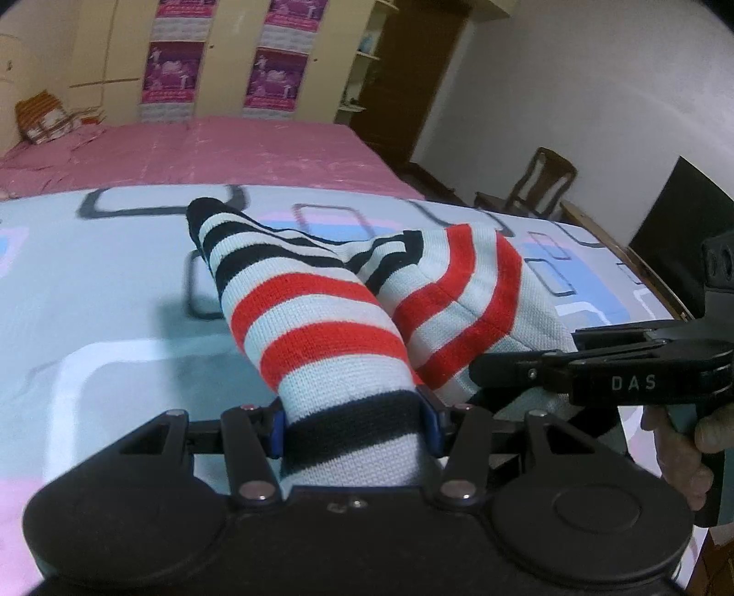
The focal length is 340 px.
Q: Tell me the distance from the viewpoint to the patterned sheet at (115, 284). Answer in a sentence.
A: The distance between the lens and the patterned sheet at (115, 284) is 26.8cm.
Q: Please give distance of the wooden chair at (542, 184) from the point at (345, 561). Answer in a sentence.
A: As the crow flies, the wooden chair at (542, 184) to the point at (345, 561) is 274.9cm.
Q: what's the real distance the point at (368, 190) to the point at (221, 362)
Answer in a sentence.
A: Measured in 3D, the distance from the point at (368, 190) to the point at (221, 362) is 109.9cm.
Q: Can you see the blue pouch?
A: no
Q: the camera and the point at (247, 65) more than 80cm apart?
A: yes
